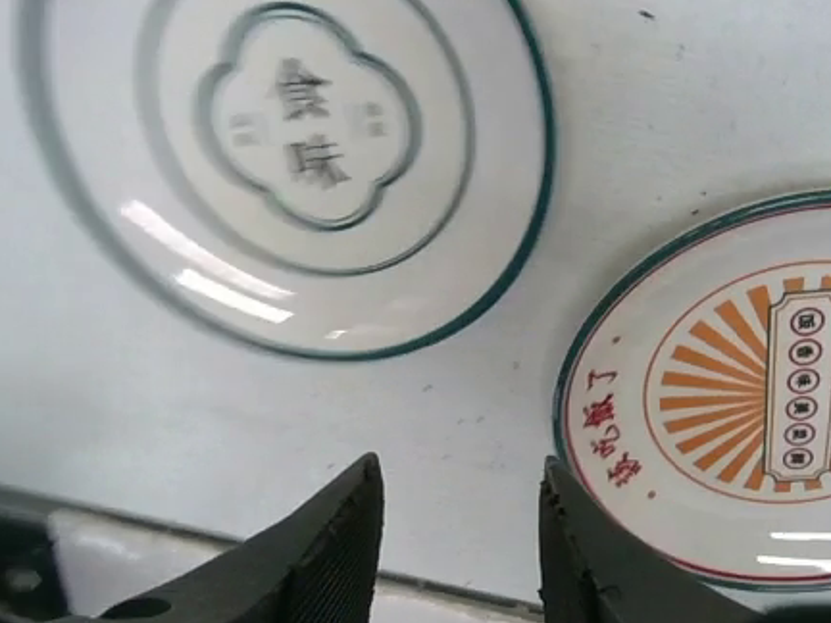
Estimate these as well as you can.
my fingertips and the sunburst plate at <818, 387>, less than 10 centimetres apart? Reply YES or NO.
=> NO
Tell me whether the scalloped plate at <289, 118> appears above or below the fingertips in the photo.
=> above
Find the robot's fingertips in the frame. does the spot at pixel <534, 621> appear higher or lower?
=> lower
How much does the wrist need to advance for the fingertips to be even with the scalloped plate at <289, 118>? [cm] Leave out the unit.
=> 16.4
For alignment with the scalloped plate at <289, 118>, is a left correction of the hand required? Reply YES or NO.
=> YES
